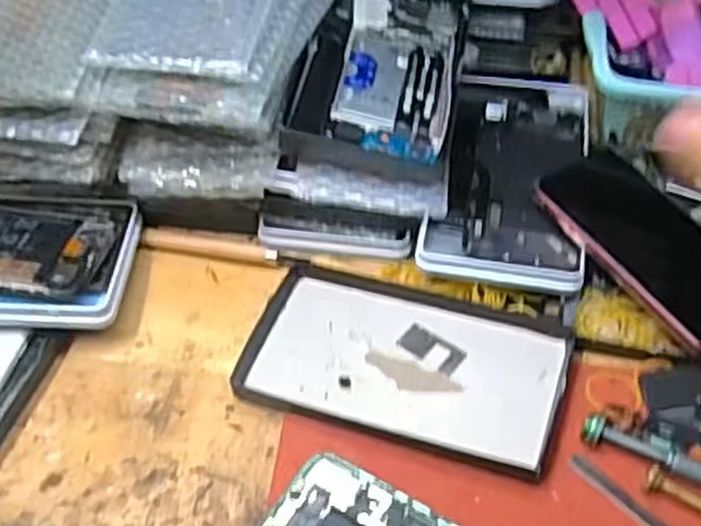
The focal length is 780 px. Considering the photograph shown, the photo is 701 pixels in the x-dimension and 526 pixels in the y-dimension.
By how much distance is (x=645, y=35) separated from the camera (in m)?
0.52

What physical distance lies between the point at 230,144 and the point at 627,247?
253 millimetres

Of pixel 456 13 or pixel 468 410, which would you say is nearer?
pixel 468 410

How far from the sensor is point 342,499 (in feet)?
1.26

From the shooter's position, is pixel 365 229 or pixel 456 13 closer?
pixel 365 229

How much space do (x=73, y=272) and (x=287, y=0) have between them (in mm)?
206

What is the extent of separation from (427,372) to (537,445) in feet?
0.25

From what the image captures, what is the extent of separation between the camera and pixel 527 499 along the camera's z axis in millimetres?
388

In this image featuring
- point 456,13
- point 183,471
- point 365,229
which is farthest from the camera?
point 456,13

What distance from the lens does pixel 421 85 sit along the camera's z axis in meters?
0.50

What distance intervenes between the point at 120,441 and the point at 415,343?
175 mm

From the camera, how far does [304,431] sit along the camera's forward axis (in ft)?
1.38

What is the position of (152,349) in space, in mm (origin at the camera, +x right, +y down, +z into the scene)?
(-118, 53, 465)

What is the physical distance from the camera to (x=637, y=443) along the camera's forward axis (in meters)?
0.40

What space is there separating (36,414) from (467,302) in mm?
259

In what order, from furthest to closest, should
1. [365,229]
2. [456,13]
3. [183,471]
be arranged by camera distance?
[456,13], [365,229], [183,471]

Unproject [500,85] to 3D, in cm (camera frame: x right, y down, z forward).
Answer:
(11.0, -12.6, 58.0)

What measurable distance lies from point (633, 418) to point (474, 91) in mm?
264

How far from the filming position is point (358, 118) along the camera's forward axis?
47.9 cm

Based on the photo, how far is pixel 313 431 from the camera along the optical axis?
420mm

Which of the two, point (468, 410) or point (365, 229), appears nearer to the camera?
point (468, 410)

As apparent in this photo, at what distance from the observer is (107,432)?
1.402 feet

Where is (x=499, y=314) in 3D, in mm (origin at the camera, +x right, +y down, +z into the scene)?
(90, 32, 464)
